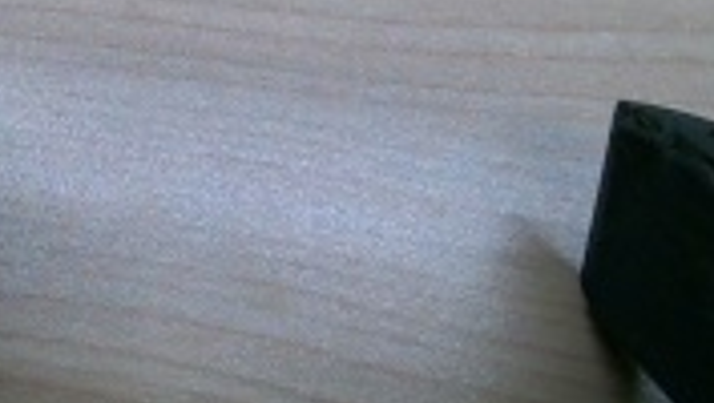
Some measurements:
Operator: Distance from camera to the spot at pixel <340, 42> minus distance to the spot at pixel <687, 219>: what is it, in cm?
Robot: 3.0 centimeters
Operator: depth from camera for the spot at pixel <635, 300>
(in cm)
Robot: 9.3 centimeters
Operator: Where along the depth axis is the spot at pixel <191, 135>, counting from the camera, in cm?
Robot: 10.8 centimeters
Operator: dist the spot at pixel <340, 42> to the spot at pixel <635, 300>, in cm?
Robot: 4.8 centimeters
